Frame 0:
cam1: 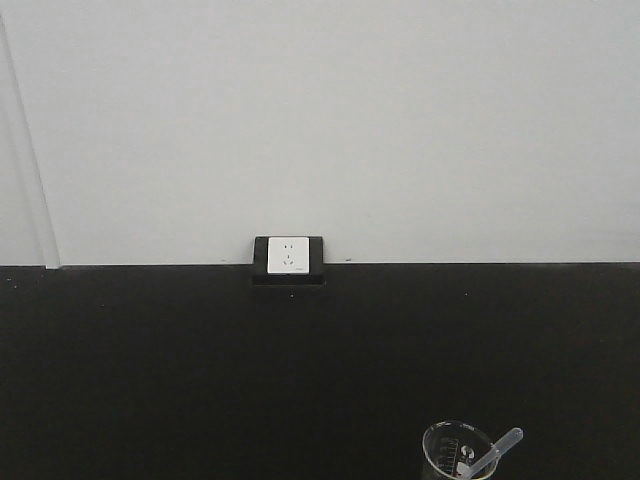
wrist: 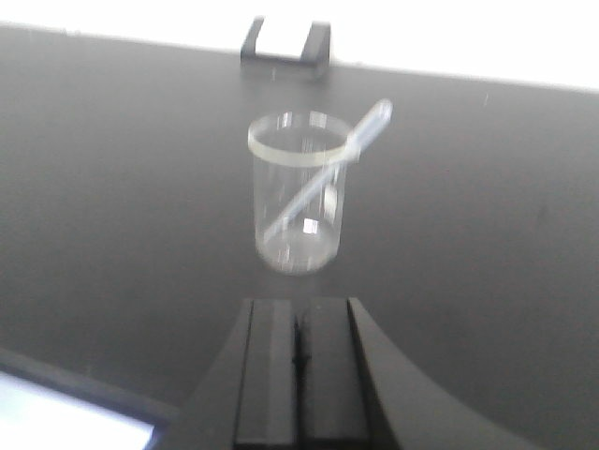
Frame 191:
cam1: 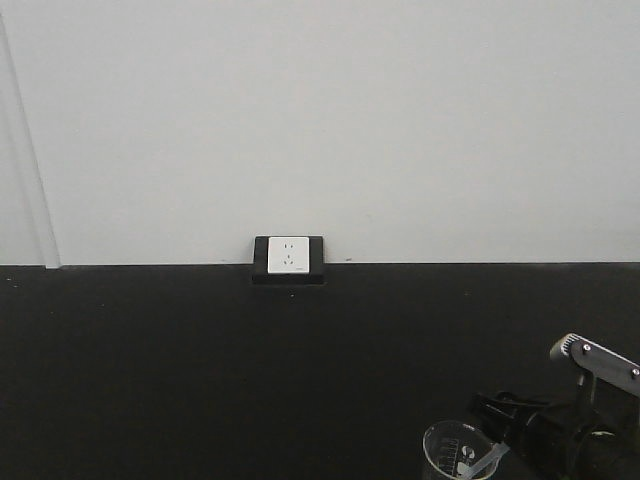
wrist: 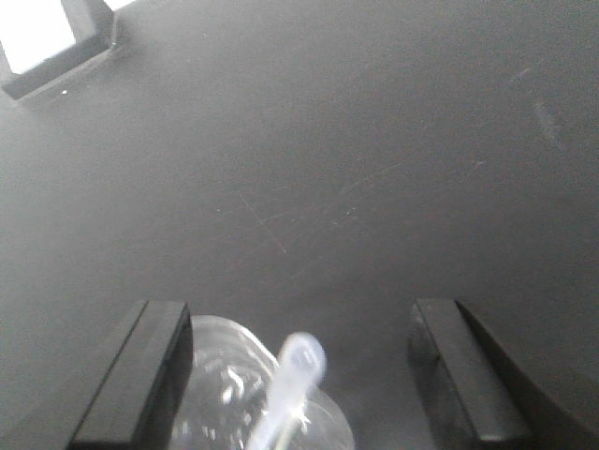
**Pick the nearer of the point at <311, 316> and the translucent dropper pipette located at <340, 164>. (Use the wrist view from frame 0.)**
the point at <311, 316>

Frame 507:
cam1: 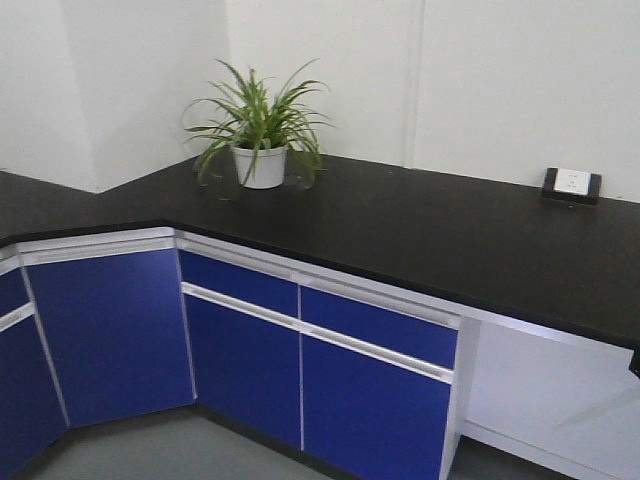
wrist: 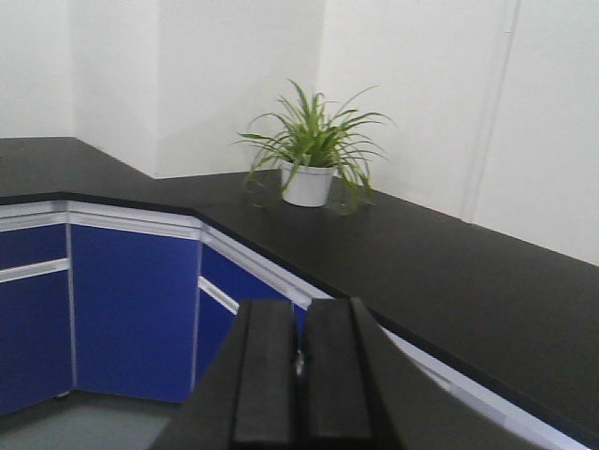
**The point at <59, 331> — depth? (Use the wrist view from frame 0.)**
0.292 m

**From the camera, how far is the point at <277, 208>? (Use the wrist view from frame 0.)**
0.337 m

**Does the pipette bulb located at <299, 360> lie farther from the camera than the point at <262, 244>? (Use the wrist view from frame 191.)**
no

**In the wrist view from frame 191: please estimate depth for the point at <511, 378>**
0.093 m

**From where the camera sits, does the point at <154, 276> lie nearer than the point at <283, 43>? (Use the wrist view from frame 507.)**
yes

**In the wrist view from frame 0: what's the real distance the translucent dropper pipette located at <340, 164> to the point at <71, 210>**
0.244 m

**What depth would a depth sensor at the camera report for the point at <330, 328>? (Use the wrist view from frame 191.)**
0.259 m

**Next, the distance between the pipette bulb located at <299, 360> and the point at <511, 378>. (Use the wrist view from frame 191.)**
0.172 m

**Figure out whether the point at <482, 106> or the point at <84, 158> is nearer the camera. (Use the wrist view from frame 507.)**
the point at <482, 106>

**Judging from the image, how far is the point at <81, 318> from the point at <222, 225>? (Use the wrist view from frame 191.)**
0.119 m

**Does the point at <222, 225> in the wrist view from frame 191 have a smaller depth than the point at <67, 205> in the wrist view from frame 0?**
yes

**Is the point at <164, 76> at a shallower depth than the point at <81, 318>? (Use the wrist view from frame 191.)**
no

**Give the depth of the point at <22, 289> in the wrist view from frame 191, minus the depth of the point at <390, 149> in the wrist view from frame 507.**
-1.218 m

